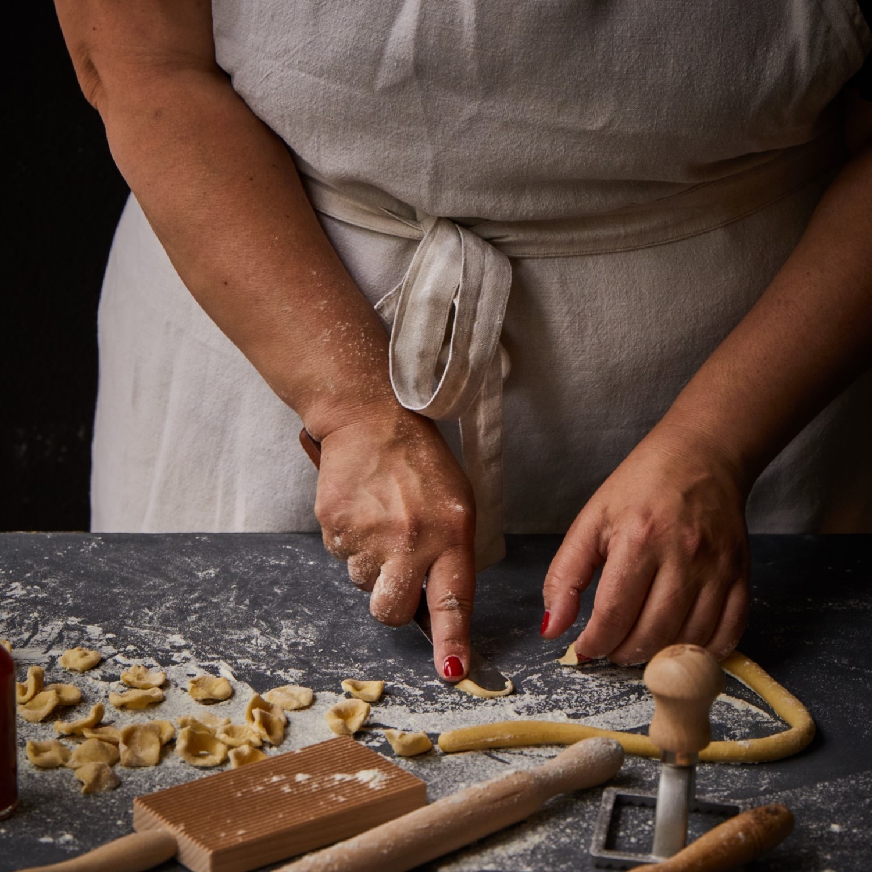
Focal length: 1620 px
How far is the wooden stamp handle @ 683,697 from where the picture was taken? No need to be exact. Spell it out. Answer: Eight hundred twenty-three millimetres.
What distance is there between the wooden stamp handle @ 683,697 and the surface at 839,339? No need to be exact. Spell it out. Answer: Four hundred sixteen millimetres.
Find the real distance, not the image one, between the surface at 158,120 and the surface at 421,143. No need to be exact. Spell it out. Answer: One hundred ninety-one millimetres.
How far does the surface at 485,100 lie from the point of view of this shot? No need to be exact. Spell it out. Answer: One thousand one hundred twenty-six millimetres.
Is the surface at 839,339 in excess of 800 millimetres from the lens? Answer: Yes.
